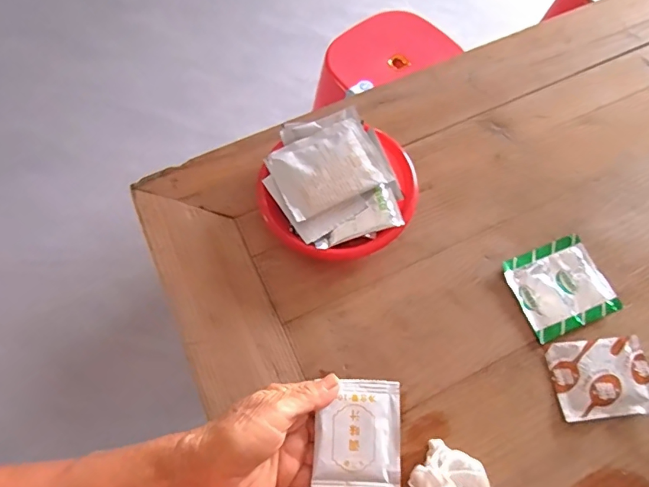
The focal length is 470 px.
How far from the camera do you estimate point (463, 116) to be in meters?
0.493

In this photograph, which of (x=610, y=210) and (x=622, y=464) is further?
(x=610, y=210)

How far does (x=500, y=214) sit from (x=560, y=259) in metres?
0.065

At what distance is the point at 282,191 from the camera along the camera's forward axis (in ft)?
1.404

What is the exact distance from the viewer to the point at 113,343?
1.263 meters

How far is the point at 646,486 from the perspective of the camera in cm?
34.5

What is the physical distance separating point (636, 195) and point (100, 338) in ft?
4.108

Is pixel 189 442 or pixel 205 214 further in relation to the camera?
pixel 205 214

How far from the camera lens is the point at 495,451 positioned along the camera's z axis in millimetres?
358

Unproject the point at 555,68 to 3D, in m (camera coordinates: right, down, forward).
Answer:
(0.252, -0.190, 0.514)

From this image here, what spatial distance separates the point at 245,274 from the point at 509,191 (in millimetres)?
262

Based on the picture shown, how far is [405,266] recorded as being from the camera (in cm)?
42.4

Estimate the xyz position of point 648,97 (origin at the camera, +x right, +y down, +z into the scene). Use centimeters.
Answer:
(33.9, -15.2, 49.5)

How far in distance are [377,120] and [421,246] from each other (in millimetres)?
143

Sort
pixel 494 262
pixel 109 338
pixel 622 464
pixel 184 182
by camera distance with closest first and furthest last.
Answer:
pixel 622 464, pixel 494 262, pixel 184 182, pixel 109 338

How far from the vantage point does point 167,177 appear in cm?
46.9

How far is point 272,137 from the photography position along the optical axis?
489 mm

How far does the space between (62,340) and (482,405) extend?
123.0 cm

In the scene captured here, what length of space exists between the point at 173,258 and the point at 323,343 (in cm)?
15.8

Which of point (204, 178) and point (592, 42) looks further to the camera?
point (592, 42)

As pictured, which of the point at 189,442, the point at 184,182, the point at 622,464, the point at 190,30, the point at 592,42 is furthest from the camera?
the point at 190,30

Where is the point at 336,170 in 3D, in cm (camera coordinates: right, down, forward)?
(1.1, -6.6, 42.5)

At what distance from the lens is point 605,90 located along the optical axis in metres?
0.501
